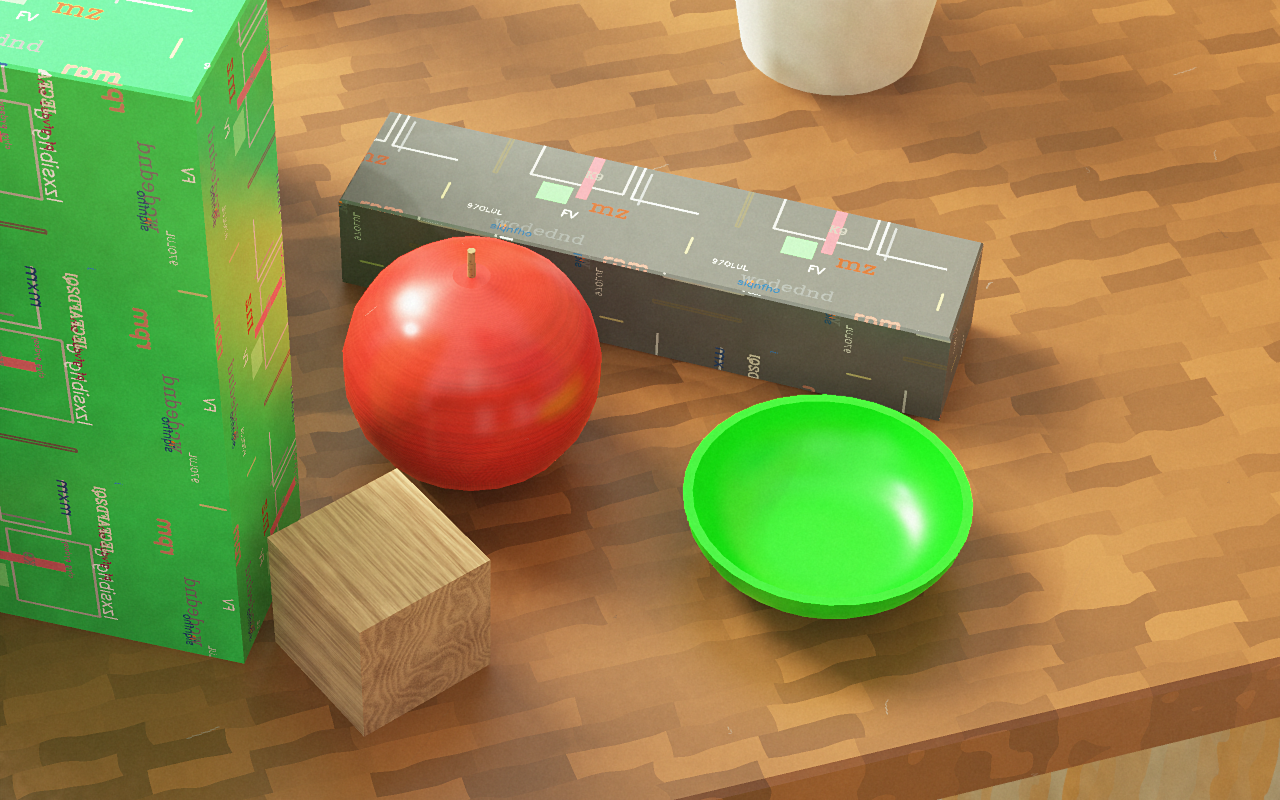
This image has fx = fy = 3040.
**Question:** Looking at this photo, is point (810, 118) farther from the camera than point (14, 552)?
**Answer:** Yes.

**Question:** What depth does the camera see the box at (683, 261) at, in cm?
**Answer:** 98.4 centimetres.

**Question:** How far is the bowl at (827, 505) from where the picture was taken, in cm?
**Answer:** 95.5 centimetres.

**Question:** Which is farther out, the block at (380, 600) or point (480, 158)?
**Answer:** Point (480, 158).

**Question:** Find the depth of point (345, 299). (Unit: cm)
**Answer:** 102.1 centimetres.

